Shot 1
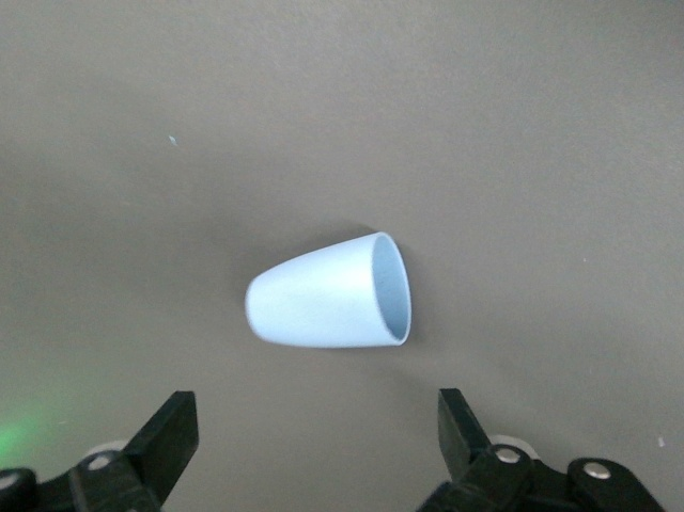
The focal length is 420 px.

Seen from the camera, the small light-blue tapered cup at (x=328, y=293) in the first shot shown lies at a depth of 26cm.
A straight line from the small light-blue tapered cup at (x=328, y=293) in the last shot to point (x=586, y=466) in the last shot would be 18cm long.
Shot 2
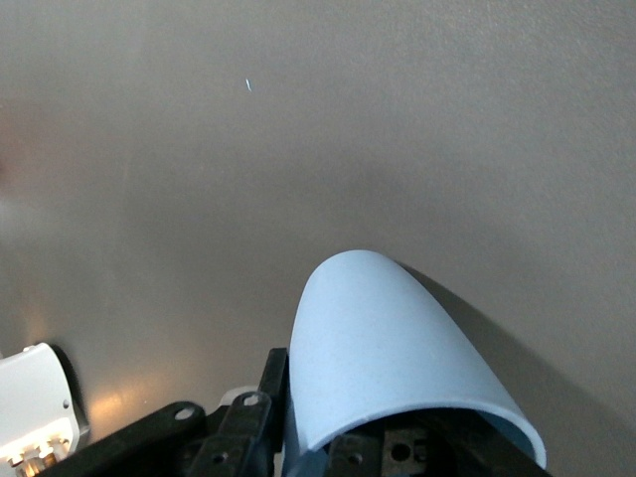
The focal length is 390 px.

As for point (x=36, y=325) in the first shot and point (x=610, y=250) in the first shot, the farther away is point (x=36, y=325) in the first shot.
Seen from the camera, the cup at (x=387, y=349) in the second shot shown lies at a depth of 12cm.
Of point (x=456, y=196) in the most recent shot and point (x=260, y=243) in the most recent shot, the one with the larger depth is point (x=260, y=243) in the most recent shot.
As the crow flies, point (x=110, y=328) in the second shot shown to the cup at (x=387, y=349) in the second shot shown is 42cm.
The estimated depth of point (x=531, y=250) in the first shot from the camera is 29cm.
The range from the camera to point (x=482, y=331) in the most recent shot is 18cm.
